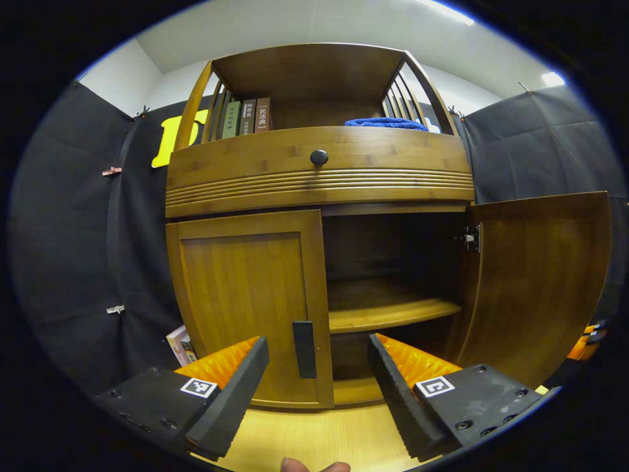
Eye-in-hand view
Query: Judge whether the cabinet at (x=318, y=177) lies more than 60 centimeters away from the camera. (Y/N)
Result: N
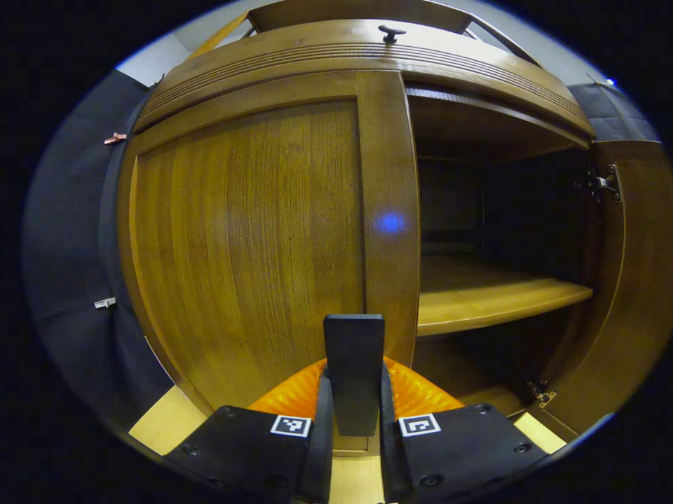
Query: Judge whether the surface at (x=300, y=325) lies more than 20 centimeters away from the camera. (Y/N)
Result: N
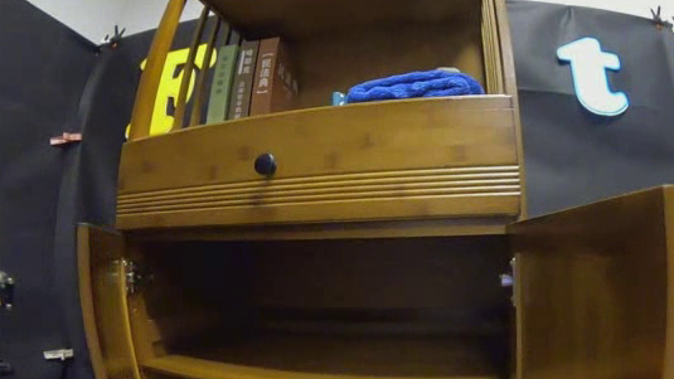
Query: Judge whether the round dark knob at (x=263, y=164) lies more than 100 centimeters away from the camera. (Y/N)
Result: N
